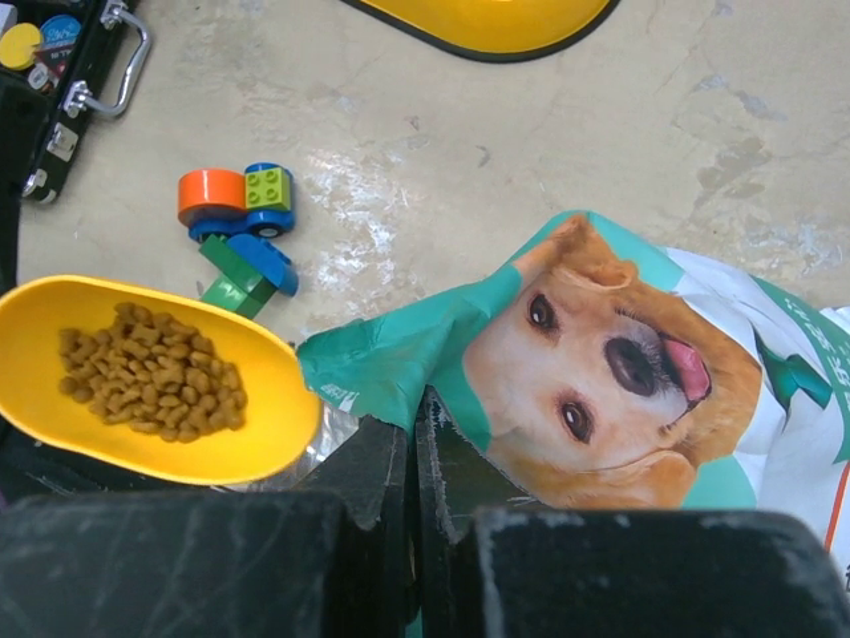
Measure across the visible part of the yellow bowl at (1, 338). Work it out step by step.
Actual size ≈ 5.9 cm
Edge pixels: (102, 459), (148, 288)
Apparent size = sqrt((148 - 102)^2 + (459 - 288)^2) = 177 px
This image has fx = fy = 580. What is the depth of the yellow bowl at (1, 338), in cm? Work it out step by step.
Depth = focal length * actual size / apparent size = 580 * 5.9 / 177 = 19.3 cm
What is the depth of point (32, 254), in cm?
54.8
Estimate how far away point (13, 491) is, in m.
0.491
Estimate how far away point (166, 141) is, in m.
0.548
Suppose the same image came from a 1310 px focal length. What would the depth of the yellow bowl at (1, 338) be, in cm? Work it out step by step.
Depth = focal length * actual size / apparent size = 1310 * 5.9 / 177 = 43.7 cm
